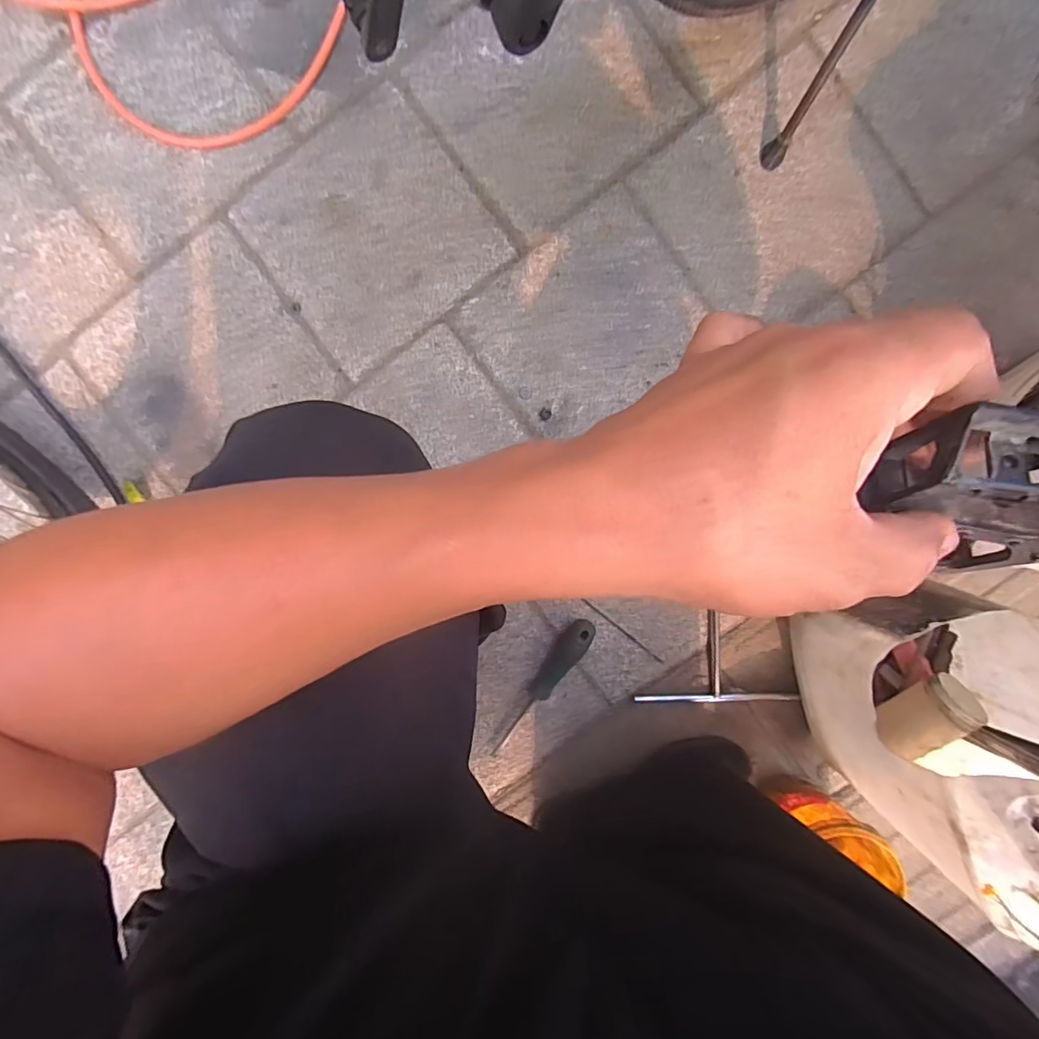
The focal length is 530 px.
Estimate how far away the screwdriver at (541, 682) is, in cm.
64.4
